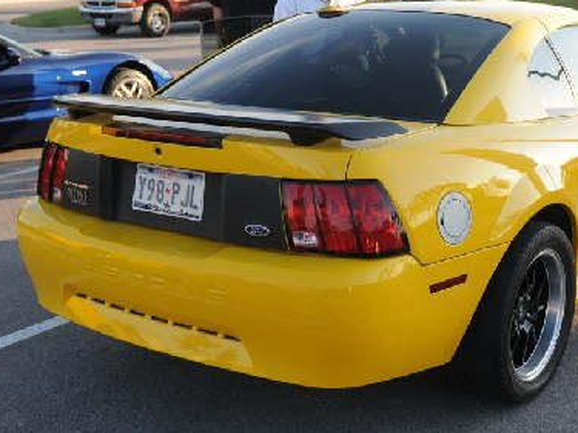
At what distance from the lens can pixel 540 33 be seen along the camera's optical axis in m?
4.20

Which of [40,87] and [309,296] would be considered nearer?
[309,296]

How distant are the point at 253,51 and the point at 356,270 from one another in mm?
1672

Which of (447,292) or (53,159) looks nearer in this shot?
(447,292)

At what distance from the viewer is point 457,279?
3358mm

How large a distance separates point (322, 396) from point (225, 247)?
92cm

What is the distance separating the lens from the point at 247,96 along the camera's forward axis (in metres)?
4.10

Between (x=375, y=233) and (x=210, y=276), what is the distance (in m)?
0.56

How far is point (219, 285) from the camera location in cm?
327

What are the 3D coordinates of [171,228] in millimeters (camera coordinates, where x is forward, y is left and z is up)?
(3518, 408, -43)

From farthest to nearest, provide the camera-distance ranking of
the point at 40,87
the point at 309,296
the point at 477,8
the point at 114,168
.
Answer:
the point at 40,87, the point at 477,8, the point at 114,168, the point at 309,296

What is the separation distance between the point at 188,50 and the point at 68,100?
15.9 metres

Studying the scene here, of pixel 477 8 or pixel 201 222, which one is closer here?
pixel 201 222

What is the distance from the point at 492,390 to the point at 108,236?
1.52 metres

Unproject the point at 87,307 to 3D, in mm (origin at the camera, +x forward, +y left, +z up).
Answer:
(3736, 745, -336)

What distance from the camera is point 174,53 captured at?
18.8 m

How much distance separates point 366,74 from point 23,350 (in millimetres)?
1957

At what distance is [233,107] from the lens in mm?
3931

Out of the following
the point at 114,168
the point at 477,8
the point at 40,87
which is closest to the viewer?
the point at 114,168

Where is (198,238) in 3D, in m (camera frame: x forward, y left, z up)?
(3.46, 0.31, -0.07)

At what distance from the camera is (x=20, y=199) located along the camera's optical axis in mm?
7507

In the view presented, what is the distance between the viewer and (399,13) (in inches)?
176

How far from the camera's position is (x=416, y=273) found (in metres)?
3.22
